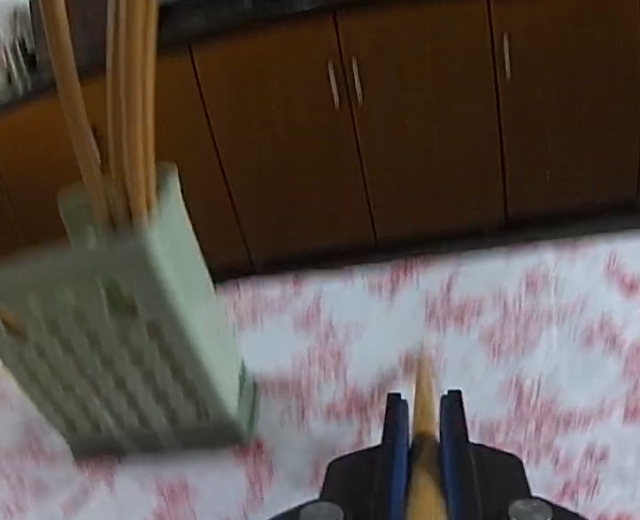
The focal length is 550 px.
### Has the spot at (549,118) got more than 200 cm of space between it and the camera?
no

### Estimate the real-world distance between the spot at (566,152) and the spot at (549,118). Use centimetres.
11.4 cm

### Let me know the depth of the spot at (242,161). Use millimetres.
1433 mm

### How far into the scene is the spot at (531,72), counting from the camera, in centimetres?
123.5 cm

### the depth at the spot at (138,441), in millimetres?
293 mm

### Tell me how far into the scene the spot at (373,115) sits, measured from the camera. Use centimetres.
133.8 cm

